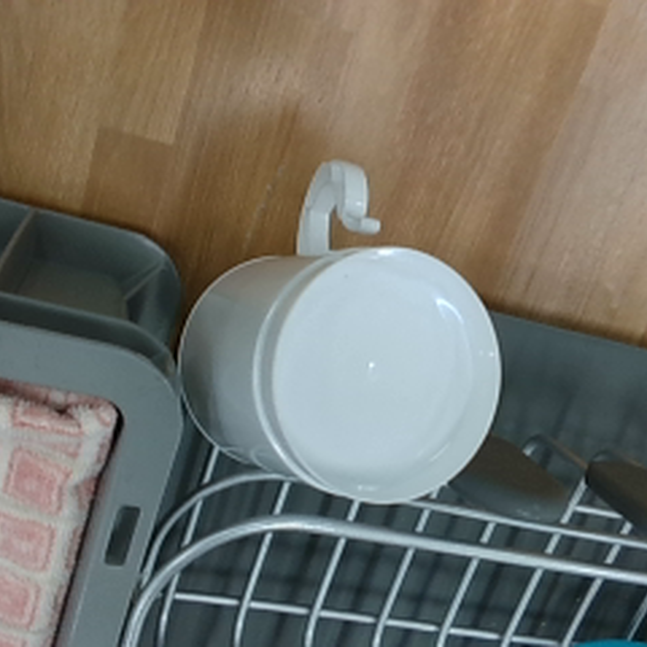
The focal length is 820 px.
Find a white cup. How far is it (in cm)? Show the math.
Location: (341, 370)
Opposite edges: (257, 464), (441, 263)
Apparent size = √((441 - 257)² + (464 - 263)²) = 273 px
True size ≈ 7.6 cm
Depth = focal length · true size / apparent size = 820 · 7.6 / 273 = 22.8 cm
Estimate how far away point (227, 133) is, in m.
0.32
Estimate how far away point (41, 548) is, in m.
0.25
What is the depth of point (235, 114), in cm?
31.4
